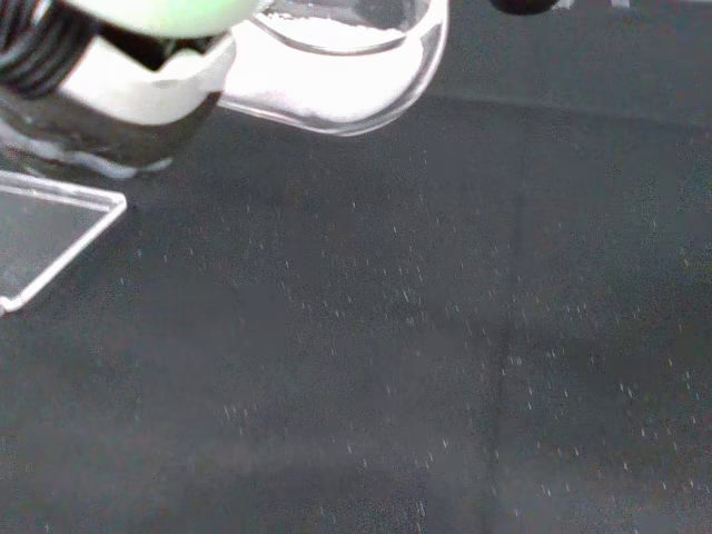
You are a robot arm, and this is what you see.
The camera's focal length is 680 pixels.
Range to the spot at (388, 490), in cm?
24.2 cm
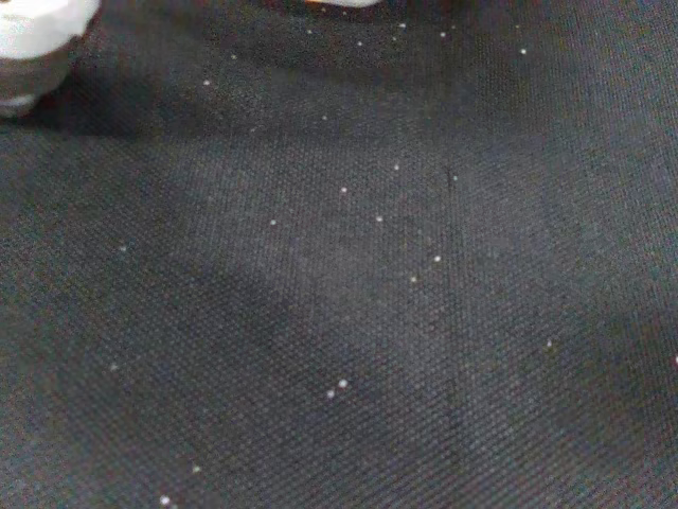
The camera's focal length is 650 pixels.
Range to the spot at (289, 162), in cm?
11.3 cm
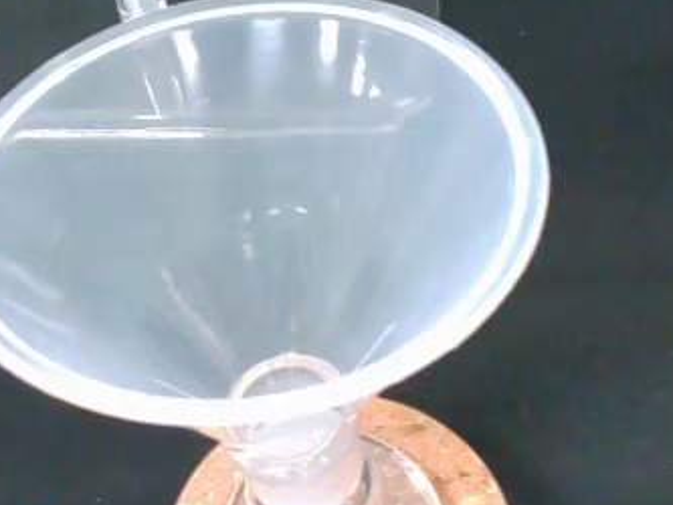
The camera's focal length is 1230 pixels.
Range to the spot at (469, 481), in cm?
29.7 cm
